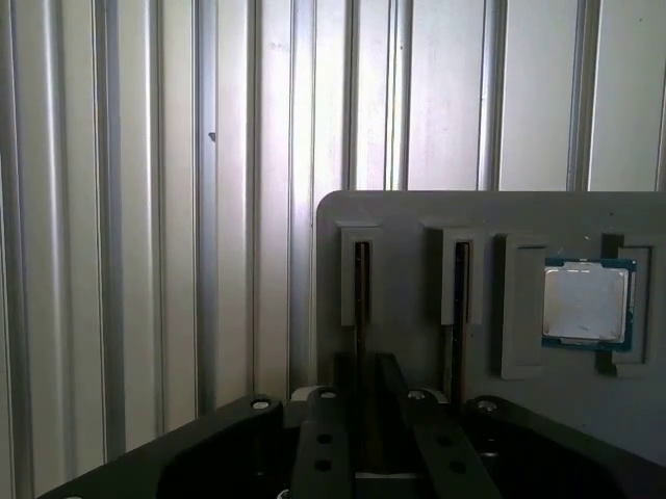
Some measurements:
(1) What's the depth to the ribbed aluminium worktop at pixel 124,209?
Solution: 171 mm
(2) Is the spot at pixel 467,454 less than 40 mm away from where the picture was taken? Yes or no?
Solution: no
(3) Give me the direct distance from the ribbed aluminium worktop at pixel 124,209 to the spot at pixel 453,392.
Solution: 150 mm
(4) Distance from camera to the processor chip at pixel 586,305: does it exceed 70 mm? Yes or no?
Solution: yes
